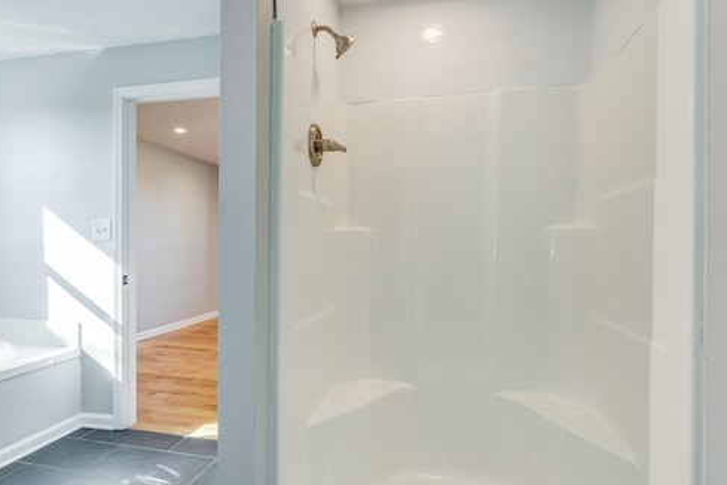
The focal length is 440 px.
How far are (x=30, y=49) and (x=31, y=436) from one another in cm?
226

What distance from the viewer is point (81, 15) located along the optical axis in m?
2.19

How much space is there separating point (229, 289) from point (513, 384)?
4.13ft

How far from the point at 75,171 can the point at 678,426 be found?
119 inches

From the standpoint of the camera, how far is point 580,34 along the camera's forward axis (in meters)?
1.89

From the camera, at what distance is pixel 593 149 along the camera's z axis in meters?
1.72

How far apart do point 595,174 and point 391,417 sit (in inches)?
47.8

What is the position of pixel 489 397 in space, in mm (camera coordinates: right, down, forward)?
(501, 628, 1832)

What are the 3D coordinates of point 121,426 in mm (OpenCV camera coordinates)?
(-1437, 1087, 2474)

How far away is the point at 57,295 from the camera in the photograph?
8.43ft

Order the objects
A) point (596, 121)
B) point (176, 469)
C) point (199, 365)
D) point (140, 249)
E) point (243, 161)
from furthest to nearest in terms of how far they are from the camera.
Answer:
point (140, 249) > point (199, 365) > point (176, 469) > point (596, 121) > point (243, 161)

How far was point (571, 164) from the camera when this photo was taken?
1.83m

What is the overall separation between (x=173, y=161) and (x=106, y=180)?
124 inches

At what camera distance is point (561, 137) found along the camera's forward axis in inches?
72.3

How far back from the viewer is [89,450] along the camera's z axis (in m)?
2.22

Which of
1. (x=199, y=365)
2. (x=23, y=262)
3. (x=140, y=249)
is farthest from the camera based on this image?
(x=140, y=249)

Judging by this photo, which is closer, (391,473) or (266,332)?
(266,332)

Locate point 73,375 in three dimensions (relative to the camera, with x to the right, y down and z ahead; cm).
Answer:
(-174, 80, 249)

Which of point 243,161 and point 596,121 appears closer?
point 243,161

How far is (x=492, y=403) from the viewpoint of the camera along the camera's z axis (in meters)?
1.83

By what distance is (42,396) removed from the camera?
7.47 feet

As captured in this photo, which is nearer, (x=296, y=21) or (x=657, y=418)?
(x=657, y=418)

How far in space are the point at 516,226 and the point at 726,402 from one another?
98cm
